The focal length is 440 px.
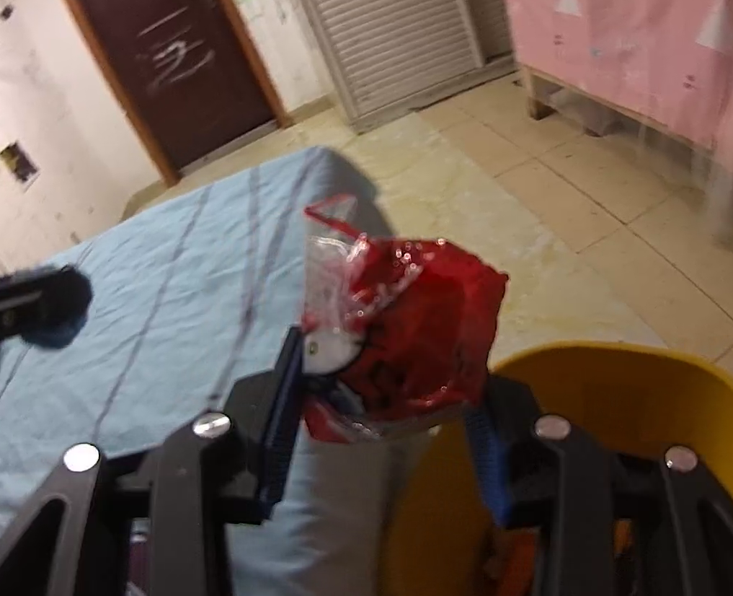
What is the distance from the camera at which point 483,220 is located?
136.7cm

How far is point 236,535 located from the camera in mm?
147

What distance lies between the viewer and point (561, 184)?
134.6 cm

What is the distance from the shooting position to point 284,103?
2.510 m

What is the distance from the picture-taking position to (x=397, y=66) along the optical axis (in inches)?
76.15

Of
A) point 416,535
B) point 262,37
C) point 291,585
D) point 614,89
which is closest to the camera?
point 291,585

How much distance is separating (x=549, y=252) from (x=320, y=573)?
119.2 centimetres

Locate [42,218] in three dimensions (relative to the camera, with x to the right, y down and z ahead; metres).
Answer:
(-1.485, -0.302, 1.608)

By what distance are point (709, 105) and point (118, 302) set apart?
1.208 meters

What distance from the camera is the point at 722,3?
1.897 feet

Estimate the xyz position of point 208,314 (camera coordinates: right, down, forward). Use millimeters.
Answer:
(-91, 11, 246)

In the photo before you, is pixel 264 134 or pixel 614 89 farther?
pixel 264 134

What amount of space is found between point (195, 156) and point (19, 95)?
124.2cm

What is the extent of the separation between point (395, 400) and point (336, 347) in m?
0.016

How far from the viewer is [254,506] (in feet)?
0.231

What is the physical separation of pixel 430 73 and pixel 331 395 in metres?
2.233

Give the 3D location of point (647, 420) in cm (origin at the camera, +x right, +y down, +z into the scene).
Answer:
(20.6, 9.8, 27.5)

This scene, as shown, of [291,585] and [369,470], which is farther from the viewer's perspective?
[369,470]

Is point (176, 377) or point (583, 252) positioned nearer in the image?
point (176, 377)

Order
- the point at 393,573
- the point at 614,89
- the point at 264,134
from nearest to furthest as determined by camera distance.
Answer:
the point at 393,573, the point at 614,89, the point at 264,134

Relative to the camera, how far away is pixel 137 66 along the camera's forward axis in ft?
6.996

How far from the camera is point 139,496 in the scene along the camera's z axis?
6.9cm

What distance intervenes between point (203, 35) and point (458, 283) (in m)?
2.755
